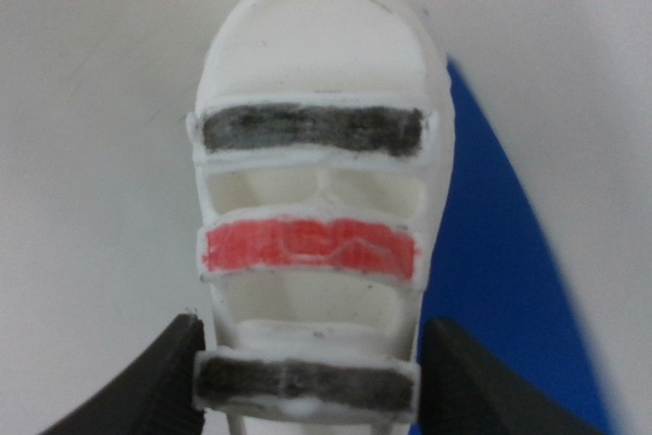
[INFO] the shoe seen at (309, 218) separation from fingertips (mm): 42
